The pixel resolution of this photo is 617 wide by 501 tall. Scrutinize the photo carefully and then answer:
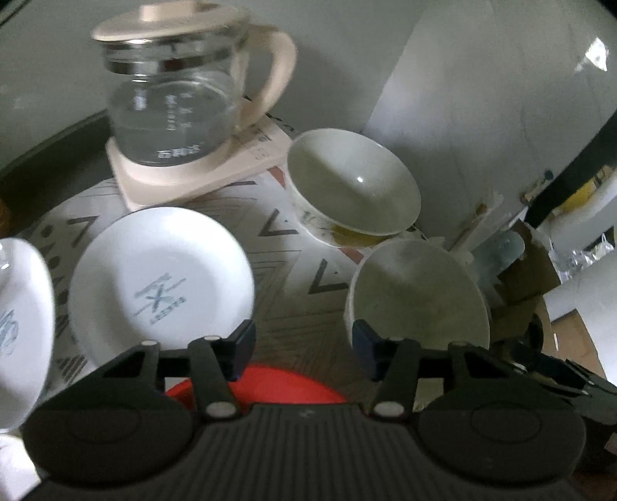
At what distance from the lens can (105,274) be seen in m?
0.230

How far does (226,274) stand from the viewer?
10.31 inches

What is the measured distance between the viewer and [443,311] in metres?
0.277

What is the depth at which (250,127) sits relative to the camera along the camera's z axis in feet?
1.195

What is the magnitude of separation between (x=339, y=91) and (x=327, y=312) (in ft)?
2.098

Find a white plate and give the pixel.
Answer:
[158,285]

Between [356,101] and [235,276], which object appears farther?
[356,101]

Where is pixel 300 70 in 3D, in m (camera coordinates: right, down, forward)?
(-0.010, -0.397, 0.521)

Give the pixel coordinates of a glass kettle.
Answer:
(177,96)

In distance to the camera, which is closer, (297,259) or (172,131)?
(172,131)

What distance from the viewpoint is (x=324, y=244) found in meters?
0.320

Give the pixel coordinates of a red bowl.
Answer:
[285,385]

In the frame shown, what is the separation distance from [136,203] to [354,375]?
28.4cm

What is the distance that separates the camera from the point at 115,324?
8.52 inches

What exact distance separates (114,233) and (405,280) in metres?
0.297

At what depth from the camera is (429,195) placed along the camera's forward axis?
36.78 inches

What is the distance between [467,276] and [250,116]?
313mm

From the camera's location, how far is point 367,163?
13.46 inches

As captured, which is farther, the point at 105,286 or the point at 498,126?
the point at 498,126

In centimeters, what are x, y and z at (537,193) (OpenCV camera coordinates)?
(67.1, -18.4, 61.6)
